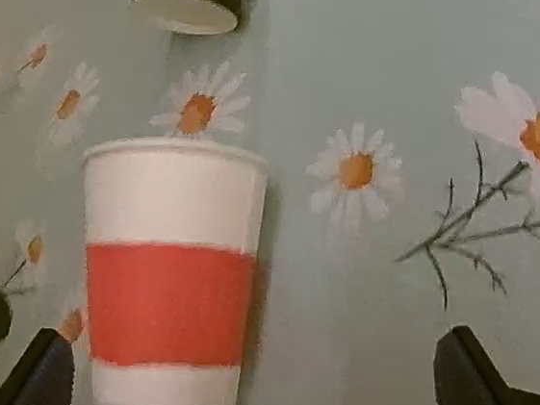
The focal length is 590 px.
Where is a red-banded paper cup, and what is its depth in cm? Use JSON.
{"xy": [172, 212], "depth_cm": 19.0}
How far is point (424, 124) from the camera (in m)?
0.202
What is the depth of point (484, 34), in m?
0.196
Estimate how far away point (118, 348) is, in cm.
18.9
